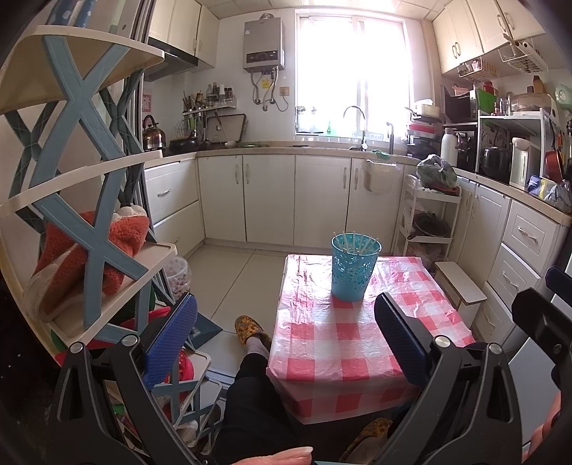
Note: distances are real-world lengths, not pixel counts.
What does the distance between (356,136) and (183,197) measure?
156.7 cm

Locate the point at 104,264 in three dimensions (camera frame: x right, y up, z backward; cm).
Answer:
(-22.3, -4.0, -20.3)

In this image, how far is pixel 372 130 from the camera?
1.779m

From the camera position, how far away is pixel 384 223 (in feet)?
4.855

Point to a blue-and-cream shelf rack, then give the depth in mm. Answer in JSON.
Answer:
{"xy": [107, 202], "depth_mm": 204}

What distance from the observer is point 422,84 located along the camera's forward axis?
1.419 meters

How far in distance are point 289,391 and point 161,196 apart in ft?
4.158

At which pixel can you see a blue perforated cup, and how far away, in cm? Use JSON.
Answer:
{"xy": [354, 268], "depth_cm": 53.5}

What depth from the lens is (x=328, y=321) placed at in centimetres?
51.7

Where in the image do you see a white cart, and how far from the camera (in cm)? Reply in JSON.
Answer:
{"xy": [438, 240], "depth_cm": 118.4}

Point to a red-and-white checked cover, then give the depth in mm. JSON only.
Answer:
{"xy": [358, 332], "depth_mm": 476}

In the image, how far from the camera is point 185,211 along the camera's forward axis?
1.488 metres

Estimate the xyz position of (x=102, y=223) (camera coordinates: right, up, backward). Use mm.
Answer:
(-221, 10, -199)

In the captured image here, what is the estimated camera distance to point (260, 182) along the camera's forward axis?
60.36 inches

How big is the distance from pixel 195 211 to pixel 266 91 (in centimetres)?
125.8

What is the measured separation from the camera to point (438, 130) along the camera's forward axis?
134.3cm

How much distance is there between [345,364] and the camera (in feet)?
1.277

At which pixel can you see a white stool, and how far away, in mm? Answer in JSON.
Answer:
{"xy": [460, 282], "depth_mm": 859}

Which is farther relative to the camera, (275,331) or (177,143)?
(177,143)

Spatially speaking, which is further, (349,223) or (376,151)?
(349,223)

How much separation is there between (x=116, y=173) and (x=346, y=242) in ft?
1.852
